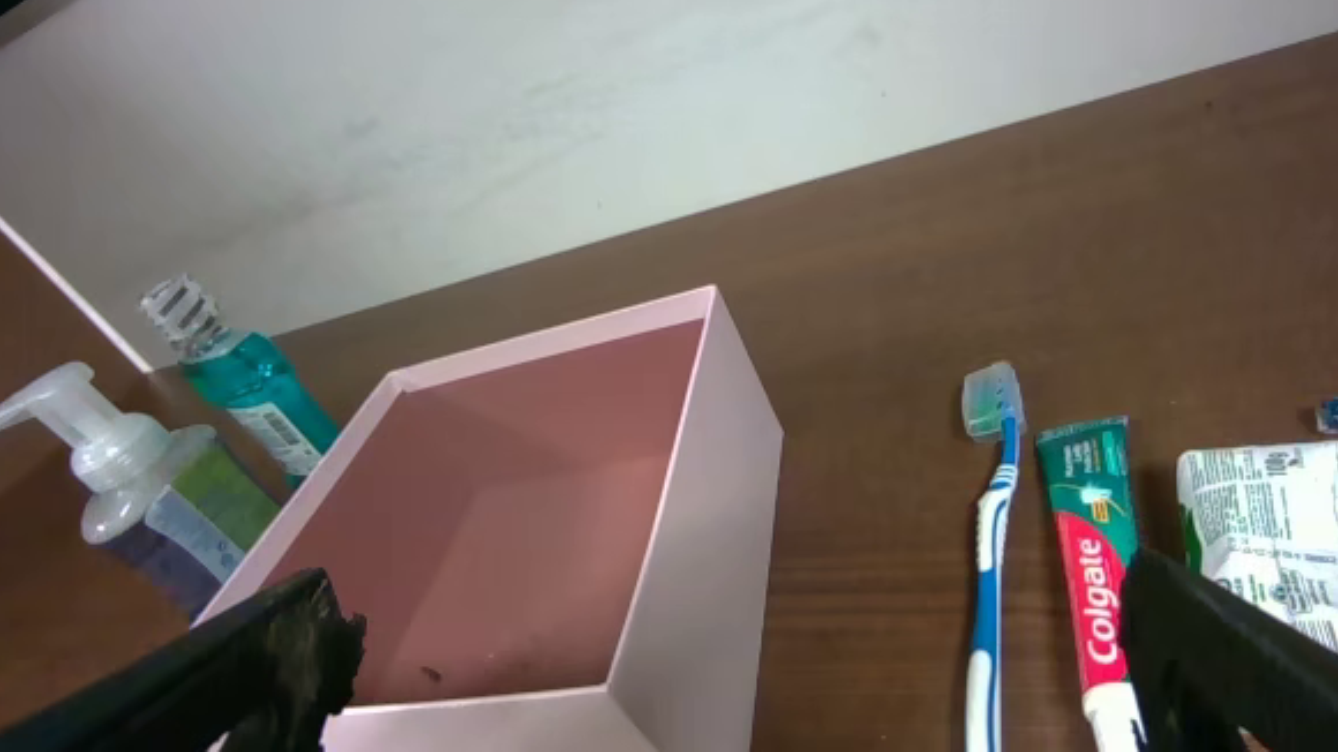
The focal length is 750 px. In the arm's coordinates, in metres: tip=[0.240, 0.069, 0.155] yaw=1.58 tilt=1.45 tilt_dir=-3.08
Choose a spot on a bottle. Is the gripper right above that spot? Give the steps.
Bottle: pixel (236, 367)
Where the gripper would land: below the picture
Error right in the picture ≈ -0.303 m
Error up in the picture ≈ 0.281 m
Picture right, in the arm's axes = (cos(yaw), sin(yaw)) = (cos(1.58), sin(1.58)) = (-0.009, 1.000)
Picture up, in the arm's axes = (-sin(yaw), cos(yaw)) = (-1.000, -0.009)
Move = error right × picture right + error up × picture up = -0.303 × (-0.009, 1.000) + 0.281 × (-1.000, -0.009) = (-0.278, -0.306) m
New position = tip + move = (0.240, 0.069) + (-0.278, -0.306) = (-0.038, -0.237) m
Distance to move = √((-0.278)² + (-0.306)²) = 0.413 m
Lined up (within 0.02 m)? 0.413 ≥ 0.02, so no
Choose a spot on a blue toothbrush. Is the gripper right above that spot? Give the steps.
Blue toothbrush: pixel (990, 386)
Where the gripper would land: below the picture
Error right in the picture ≈ 0.075 m
Error up in the picture ≈ 0.207 m
Picture right, in the arm's axes = (cos(yaw), sin(yaw)) = (cos(1.58), sin(1.58)) = (-0.009, 1.000)
Picture up, in the arm's axes = (-sin(yaw), cos(yaw)) = (-1.000, -0.009)
Move = error right × picture right + error up × picture up = 0.075 × (-0.009, 1.000) + 0.207 × (-1.000, -0.009) = (-0.208, 0.073) m
New position = tip + move = (0.240, 0.069) + (-0.208, 0.073) = (0.032, 0.142) m
Distance to move = √((-0.208)² + 0.073²) = 0.220 m
Lined up (within 0.02 m)? 0.220 ≥ 0.02, so no
